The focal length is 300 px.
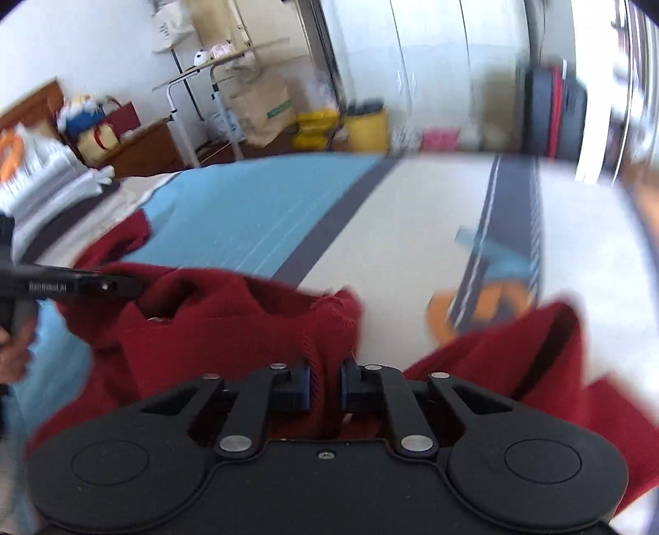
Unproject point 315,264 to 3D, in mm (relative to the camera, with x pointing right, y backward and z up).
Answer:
(-9, -266, 16)

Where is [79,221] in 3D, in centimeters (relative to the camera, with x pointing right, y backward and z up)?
(-52.4, -48.0, 12.9)

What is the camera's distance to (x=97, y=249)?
37.3 cm

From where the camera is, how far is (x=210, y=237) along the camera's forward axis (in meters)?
0.36

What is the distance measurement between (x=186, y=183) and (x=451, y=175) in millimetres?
505

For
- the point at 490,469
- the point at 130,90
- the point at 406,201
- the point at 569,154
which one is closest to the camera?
the point at 490,469

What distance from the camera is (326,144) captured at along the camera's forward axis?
1526 mm

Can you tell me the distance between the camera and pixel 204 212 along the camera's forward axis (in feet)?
1.41

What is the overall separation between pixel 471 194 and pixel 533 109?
704 mm

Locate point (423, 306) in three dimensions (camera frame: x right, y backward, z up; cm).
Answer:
(6.8, -20.5, -1.7)

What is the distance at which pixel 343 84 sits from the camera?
145.2 cm

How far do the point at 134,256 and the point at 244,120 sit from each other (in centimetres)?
127.4

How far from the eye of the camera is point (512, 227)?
24.2cm

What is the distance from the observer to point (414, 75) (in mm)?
1315

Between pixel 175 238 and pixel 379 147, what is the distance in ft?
4.09

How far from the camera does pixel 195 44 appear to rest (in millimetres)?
1549

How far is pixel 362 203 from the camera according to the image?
12.74 inches

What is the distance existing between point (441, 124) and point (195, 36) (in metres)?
1.81

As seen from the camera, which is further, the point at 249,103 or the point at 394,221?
the point at 249,103

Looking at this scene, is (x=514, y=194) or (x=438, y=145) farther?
(x=438, y=145)

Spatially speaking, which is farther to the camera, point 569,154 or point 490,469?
point 569,154

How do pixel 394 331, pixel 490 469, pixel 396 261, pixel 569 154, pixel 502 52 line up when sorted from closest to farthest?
pixel 490 469, pixel 394 331, pixel 396 261, pixel 569 154, pixel 502 52

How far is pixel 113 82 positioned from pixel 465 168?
193.1 centimetres
